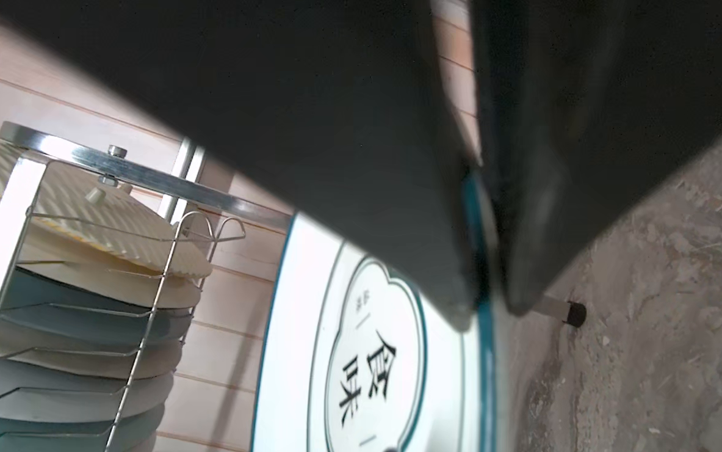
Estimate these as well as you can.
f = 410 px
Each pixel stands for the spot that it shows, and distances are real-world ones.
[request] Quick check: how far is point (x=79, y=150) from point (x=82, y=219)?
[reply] around 4.9 cm
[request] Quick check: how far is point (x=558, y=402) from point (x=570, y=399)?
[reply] around 1.3 cm
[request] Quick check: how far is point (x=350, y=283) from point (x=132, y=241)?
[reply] around 19.5 cm
